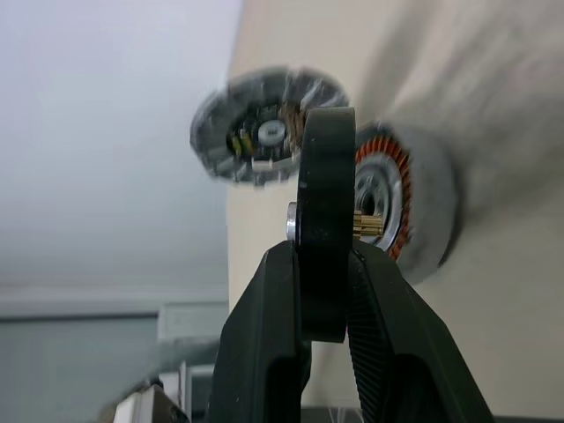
Point (383,92) vs point (370,195): is the first one nearer the camera?
A) No
B) Yes
=> A) No
What's the length of the vector from point (383,92) to point (370,195)?
A) 3 inches
B) 2 inches
C) 1 inch
=> A) 3 inches
What distance separates point (458,186) from the camera?
A) 4 inches
B) 6 inches
=> B) 6 inches
What's the depth to point (429,235)?
A) 4 inches
B) 6 inches
C) 10 inches
D) 17 inches
=> B) 6 inches
For the log: distance between point (520,148) and point (233,85)?
A) 5 inches
B) 8 inches
=> A) 5 inches
In three-dimensional space, how far apart are point (426,150) and point (458,186)? Round it.
=> 1 inch
How far from the camera would you say point (233,85) is?
A) 4 inches
B) 7 inches
C) 3 inches
D) 2 inches
=> B) 7 inches
